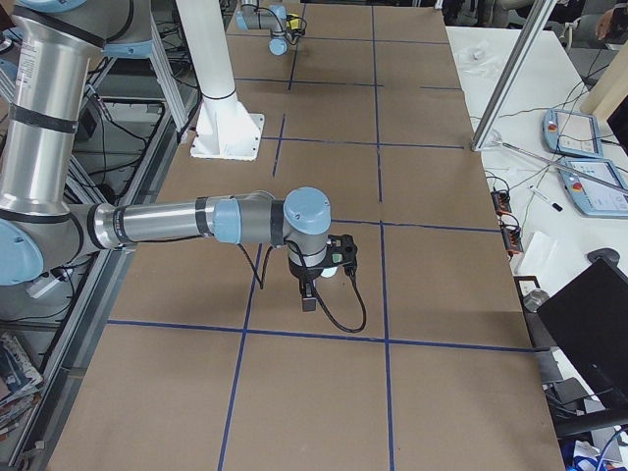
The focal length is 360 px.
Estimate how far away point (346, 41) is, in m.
1.946
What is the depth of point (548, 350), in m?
1.054
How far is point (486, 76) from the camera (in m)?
1.912
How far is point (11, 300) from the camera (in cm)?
186.0
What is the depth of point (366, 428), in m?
0.887
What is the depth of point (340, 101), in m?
1.634
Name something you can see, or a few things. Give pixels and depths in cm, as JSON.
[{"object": "aluminium frame post", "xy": [539, 17], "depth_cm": 101.5}, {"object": "clear plastic bag", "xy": [476, 60], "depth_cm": 196.2}, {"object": "stack of books", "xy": [20, 380], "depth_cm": 152.5}, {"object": "black monitor", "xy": [590, 317], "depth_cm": 82.2}]
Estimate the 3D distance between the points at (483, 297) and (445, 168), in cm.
54.0
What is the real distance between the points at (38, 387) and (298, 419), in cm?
134.9
